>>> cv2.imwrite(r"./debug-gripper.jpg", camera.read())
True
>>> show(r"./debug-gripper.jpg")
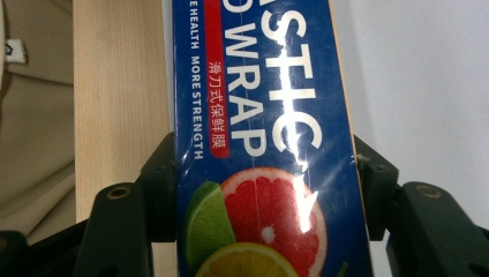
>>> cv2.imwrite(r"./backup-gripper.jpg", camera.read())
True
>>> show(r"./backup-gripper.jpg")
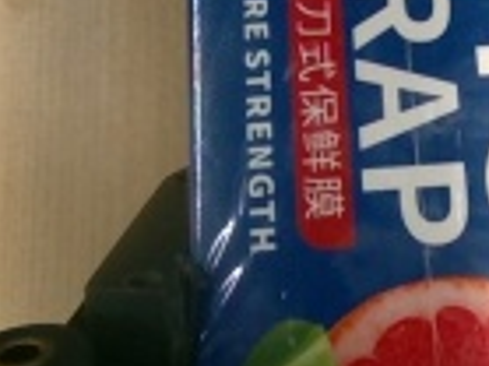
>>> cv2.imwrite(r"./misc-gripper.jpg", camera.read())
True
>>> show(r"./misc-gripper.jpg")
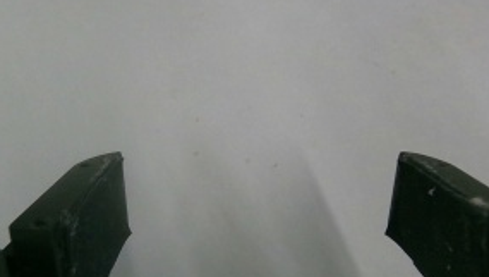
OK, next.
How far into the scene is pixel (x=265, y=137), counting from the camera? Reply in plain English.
The z-distance from the camera to pixel (x=265, y=137) is 14.2 centimeters.

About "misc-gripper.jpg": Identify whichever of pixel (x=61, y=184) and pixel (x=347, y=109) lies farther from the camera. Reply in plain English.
In terms of distance to the camera, between pixel (x=61, y=184) and pixel (x=347, y=109) the larger belongs to pixel (x=347, y=109).

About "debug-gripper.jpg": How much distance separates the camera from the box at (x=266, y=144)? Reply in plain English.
The box at (x=266, y=144) is at a depth of 6.2 centimeters.

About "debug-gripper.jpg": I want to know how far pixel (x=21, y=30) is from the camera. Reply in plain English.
Along the camera's viewing axis, pixel (x=21, y=30) is 18.1 centimeters out.

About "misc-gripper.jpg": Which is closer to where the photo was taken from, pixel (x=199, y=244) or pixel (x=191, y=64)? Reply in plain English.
In the comparison between pixel (x=199, y=244) and pixel (x=191, y=64), the closer to the camera is pixel (x=199, y=244).

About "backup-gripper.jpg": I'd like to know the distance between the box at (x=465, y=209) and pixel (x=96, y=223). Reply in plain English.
Measured in 3D, the distance from the box at (x=465, y=209) to pixel (x=96, y=223) is 13.6 centimeters.

